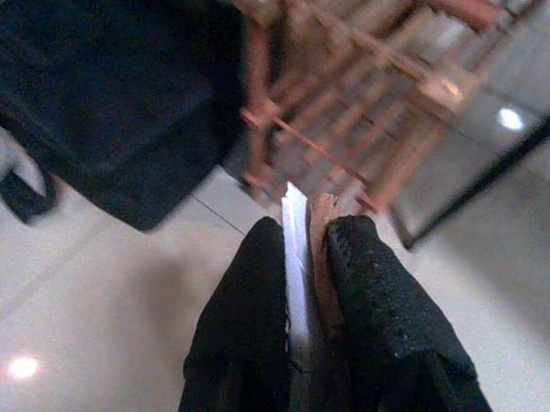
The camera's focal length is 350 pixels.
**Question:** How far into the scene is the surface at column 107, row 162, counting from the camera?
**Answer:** about 466mm

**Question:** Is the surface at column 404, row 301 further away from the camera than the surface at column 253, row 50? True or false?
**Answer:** false

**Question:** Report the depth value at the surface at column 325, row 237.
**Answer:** about 87mm

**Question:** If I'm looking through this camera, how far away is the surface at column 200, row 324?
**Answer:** about 65mm

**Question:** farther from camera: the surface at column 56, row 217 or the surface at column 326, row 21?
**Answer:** the surface at column 56, row 217

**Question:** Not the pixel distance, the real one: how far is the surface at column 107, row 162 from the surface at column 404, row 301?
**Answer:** about 482mm

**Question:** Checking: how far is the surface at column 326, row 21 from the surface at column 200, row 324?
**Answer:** about 316mm

